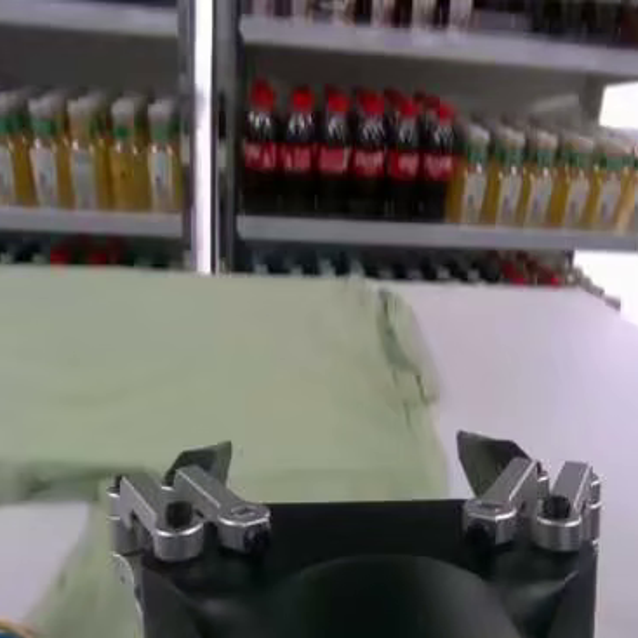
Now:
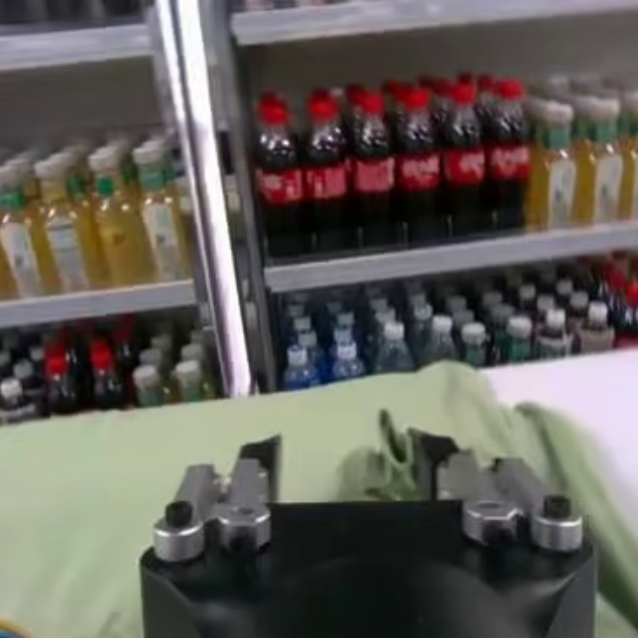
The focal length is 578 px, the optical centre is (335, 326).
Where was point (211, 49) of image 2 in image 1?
[220, 39]
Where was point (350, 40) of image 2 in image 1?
[334, 49]
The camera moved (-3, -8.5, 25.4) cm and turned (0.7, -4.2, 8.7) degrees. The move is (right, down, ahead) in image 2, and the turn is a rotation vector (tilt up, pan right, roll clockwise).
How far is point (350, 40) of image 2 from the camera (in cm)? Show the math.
In image 1: (334, 49)
Lens distortion: small
With the camera's turn undone = (334, 49) rotated by (-0.7, 4.2, -8.7) degrees = (335, 58)
Disparity in y = 58 - 40 = 18 px
Pixels from centre = 58 - 326 = -268 px
Depth = (focal length * move down - pixels from centre * move ahead) / disparity = (578 * (-8.5) - (-268) * 25.4) / 18 = (-4913 - (-6807.2)) / 18 = 1894.2 / 18 = 105.2 cm
